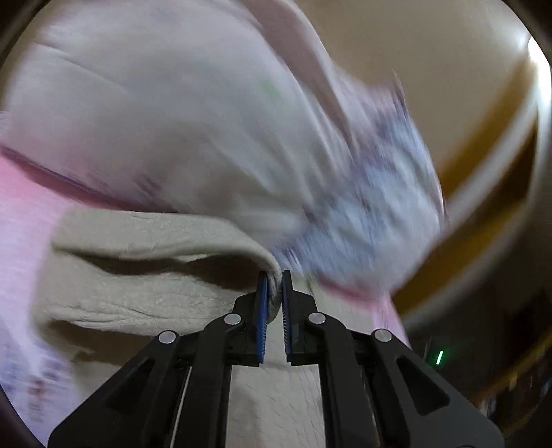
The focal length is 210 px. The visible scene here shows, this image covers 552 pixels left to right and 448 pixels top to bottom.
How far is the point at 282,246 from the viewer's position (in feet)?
1.053

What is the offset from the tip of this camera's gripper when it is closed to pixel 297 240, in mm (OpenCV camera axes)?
(41, -5, 247)

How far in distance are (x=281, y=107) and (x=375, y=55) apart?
0.865 ft

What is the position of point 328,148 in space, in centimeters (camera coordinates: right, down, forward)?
(6.6, -9.3, 24.3)

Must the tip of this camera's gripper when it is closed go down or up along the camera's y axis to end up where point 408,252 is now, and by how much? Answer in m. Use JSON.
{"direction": "down", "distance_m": 0.032}

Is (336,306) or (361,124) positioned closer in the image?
(361,124)

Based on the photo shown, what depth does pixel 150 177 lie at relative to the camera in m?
0.185

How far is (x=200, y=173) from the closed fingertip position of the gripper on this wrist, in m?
0.128

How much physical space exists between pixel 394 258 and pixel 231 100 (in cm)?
42.5

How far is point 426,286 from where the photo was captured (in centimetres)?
139.9

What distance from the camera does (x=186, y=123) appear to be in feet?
0.527

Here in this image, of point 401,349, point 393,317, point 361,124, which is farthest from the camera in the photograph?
point 393,317

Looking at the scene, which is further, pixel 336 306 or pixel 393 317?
pixel 393 317

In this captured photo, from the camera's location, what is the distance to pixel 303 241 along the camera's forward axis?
14.71 inches

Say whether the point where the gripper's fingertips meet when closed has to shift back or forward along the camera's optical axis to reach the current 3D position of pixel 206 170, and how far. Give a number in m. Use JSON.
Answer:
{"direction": "forward", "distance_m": 0.063}

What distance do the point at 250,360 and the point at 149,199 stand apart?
0.692 feet

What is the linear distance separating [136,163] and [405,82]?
472mm

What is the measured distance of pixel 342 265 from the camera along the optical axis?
14.96 inches

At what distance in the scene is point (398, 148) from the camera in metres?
0.341

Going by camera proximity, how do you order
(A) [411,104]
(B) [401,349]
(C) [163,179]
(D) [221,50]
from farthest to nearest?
(A) [411,104] > (C) [163,179] > (D) [221,50] > (B) [401,349]

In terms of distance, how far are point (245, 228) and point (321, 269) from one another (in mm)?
181

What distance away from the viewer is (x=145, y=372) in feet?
0.162

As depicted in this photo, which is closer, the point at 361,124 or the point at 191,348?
the point at 191,348

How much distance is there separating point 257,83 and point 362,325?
0.500 metres

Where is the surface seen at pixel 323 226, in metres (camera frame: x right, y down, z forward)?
(0.084, 0.004, 0.366)

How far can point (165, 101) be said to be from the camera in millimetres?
143

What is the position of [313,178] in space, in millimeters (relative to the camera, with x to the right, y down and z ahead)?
(48, -57, 259)
